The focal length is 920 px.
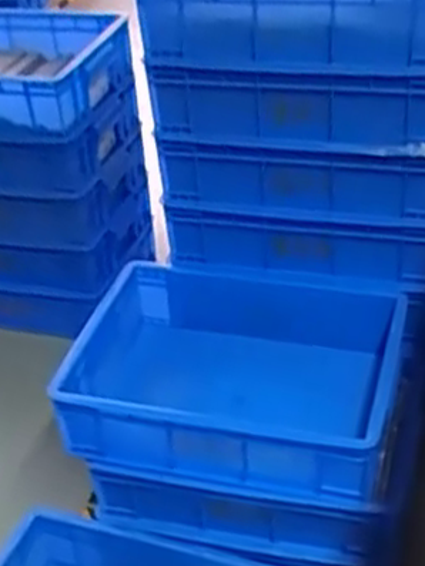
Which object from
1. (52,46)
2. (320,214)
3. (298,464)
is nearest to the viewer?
(298,464)

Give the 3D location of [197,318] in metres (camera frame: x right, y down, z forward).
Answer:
(-0.022, 0.052, 1.337)

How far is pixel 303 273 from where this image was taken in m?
1.264

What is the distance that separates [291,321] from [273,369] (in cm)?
8.2

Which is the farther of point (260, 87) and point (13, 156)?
point (13, 156)

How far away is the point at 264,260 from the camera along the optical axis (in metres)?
1.271

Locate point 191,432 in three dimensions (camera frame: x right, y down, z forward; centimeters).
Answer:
(-2.4, 17.6, 107.2)

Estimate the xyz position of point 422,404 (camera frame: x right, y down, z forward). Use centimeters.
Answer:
(31.4, 18.1, 136.1)

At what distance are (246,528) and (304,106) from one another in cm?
53.3

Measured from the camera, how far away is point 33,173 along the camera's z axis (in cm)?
150.5

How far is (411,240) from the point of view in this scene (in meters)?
1.191

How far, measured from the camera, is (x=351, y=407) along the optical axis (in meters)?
1.314

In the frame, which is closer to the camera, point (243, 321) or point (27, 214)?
point (243, 321)

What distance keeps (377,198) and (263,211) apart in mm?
158

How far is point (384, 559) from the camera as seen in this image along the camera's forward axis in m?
1.112

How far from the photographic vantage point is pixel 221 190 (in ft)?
4.064

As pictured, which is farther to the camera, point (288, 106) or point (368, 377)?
point (368, 377)

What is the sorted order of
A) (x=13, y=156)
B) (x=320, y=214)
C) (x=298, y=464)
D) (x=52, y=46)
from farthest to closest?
1. (x=52, y=46)
2. (x=13, y=156)
3. (x=320, y=214)
4. (x=298, y=464)

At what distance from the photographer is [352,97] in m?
1.106

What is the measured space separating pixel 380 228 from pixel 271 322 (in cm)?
21.7

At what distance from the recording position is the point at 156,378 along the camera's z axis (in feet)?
4.517

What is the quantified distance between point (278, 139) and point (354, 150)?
97 millimetres

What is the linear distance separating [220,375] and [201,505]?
0.250 m
